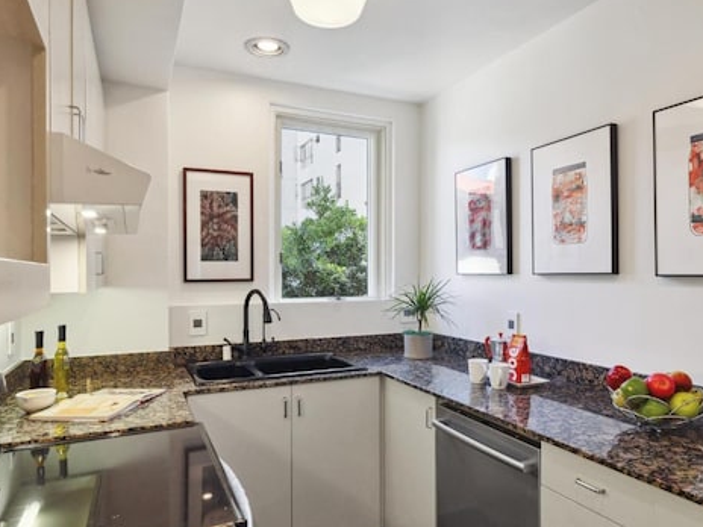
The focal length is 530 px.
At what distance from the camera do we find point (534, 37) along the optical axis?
2344mm

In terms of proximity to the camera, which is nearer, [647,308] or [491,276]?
[647,308]

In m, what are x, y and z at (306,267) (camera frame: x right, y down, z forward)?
(-0.25, 0.02, 3.06)

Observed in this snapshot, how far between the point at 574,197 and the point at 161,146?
1.89 meters

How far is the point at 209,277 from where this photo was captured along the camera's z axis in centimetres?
275

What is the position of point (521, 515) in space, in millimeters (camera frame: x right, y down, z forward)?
(521, 771, 1572)

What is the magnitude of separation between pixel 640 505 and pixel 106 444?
1.40m

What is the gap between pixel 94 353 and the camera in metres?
2.43

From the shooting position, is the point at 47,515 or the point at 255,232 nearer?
the point at 47,515

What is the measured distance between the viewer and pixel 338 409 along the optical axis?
2.40 metres

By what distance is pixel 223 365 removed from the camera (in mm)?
2635

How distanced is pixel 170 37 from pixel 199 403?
1.41 m

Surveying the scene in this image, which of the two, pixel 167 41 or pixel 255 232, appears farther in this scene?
pixel 255 232

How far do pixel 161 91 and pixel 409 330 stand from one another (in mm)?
1775

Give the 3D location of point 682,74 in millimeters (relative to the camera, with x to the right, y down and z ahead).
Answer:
(1095, -623, 1719)

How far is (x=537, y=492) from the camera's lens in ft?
4.95

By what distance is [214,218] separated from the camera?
9.13 feet

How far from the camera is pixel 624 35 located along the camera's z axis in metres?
1.93

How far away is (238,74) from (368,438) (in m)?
1.96

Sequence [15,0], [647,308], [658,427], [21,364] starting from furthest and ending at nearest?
1. [21,364]
2. [647,308]
3. [658,427]
4. [15,0]

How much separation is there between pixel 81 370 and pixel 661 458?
225 centimetres

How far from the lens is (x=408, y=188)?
10.7ft

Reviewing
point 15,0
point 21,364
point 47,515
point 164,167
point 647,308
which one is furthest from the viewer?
point 164,167
